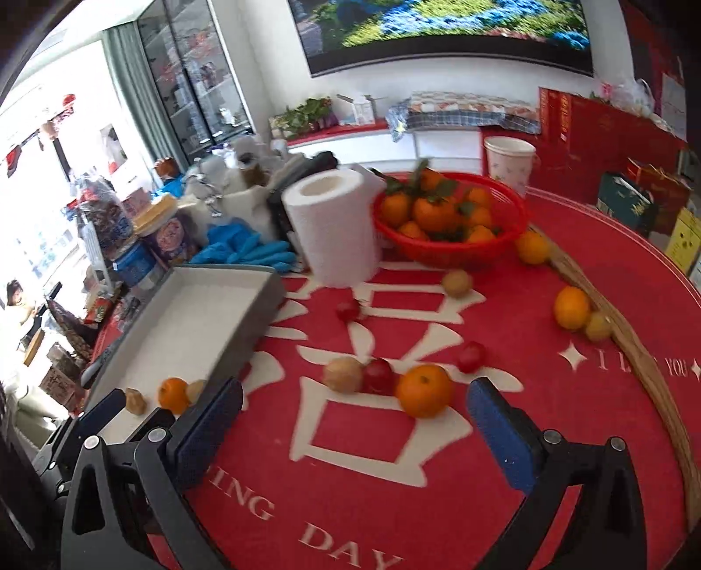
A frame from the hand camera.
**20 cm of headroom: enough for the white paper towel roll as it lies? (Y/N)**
Y

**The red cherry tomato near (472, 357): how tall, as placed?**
Around 2.0 cm

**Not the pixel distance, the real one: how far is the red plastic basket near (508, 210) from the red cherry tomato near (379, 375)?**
Around 23.2 cm

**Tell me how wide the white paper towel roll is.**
Around 7.1 cm

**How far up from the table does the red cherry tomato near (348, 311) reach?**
Around 1.8 cm

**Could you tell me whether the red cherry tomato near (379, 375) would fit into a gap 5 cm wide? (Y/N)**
Y

